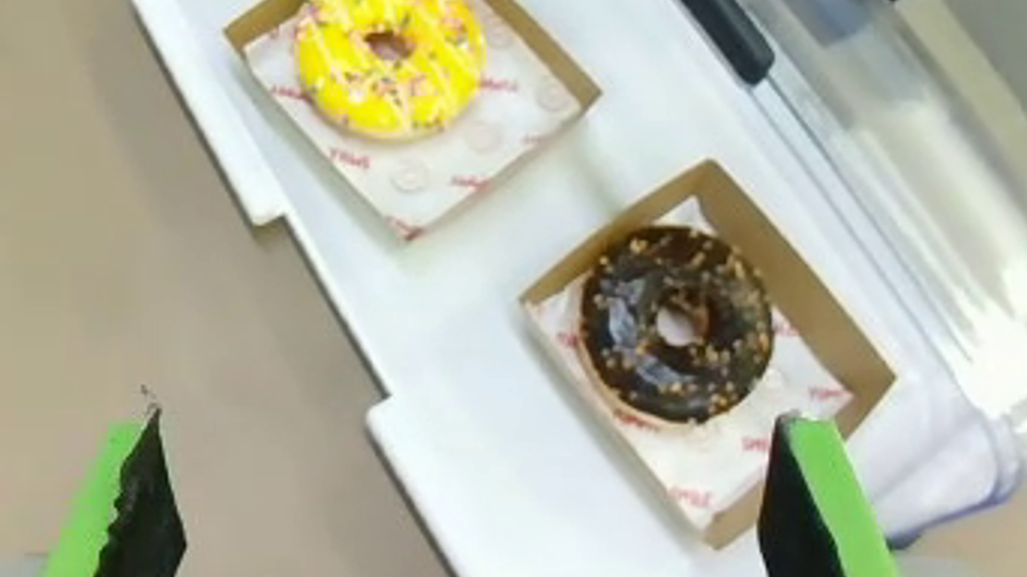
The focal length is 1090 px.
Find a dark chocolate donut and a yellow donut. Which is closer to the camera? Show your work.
Dark chocolate donut: pixel (668, 268), depth ≈ 48.5 cm
Yellow donut: pixel (388, 37), depth ≈ 54.6 cm
Comparison: 48.5 < 54.6
Answer: dark chocolate donut
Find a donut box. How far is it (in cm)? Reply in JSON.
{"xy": [701, 473], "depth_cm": 47.7}
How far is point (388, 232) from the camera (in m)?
0.508
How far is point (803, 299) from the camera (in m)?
0.506
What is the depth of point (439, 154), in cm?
52.8
